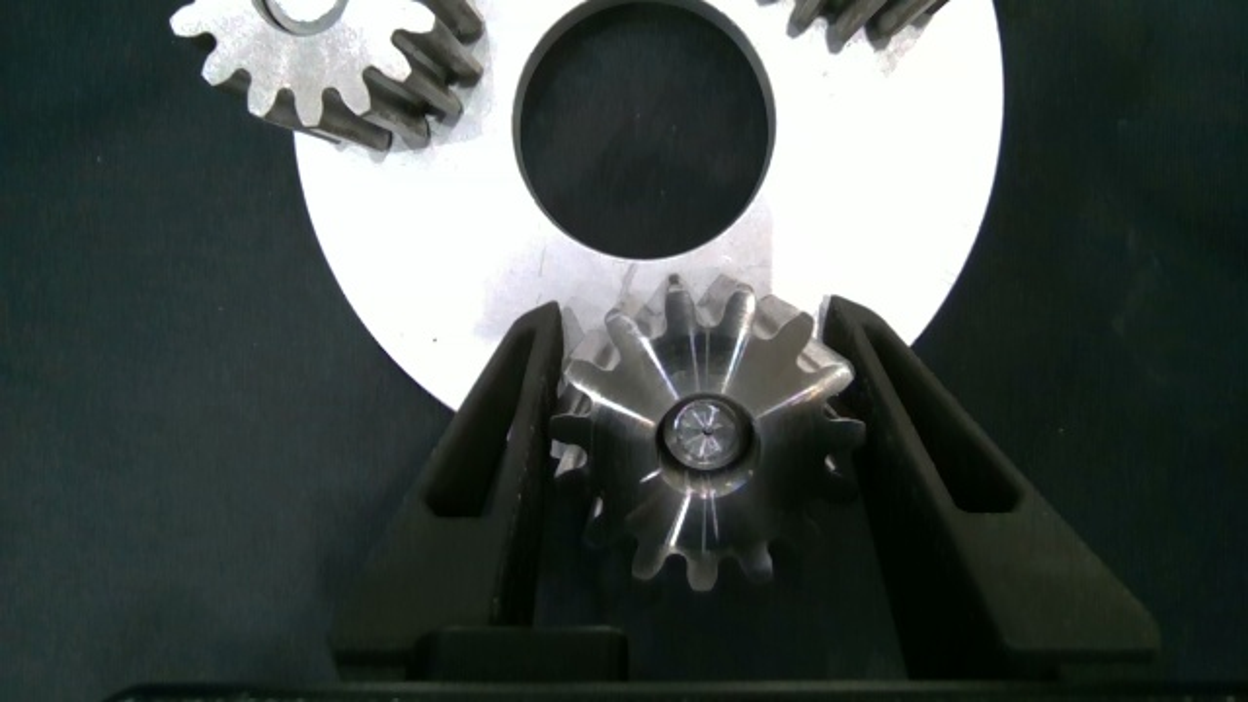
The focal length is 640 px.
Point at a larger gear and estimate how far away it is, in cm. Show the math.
Position in the image: (704, 439)
Edge pixels: (592, 540), (813, 324)
Span in the image = sqrt((813 - 592)^2 + (540 - 324)^2) = 309 px
Physical span: about 4.8 cm
Depth = focal length * physical span / span in the image = 640 * 4.8 / 309 = 9.9 cm
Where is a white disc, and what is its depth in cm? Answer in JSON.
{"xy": [431, 273], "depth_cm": 12.7}
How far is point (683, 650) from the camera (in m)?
0.147
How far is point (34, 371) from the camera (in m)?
0.140
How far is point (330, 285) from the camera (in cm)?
13.4
